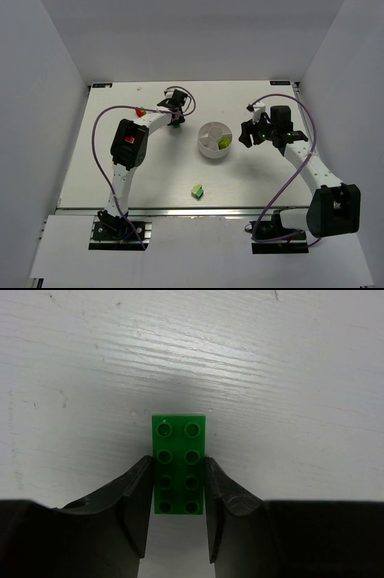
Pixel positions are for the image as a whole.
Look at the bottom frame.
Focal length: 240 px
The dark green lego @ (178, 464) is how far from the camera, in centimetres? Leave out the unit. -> 14.2
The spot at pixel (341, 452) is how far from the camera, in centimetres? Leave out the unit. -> 15.5
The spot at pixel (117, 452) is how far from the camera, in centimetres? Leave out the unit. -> 14.8
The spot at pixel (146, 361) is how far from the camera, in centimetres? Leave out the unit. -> 13.7
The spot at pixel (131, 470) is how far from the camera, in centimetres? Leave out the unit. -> 11.6
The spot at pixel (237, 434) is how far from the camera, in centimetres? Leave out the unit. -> 14.9
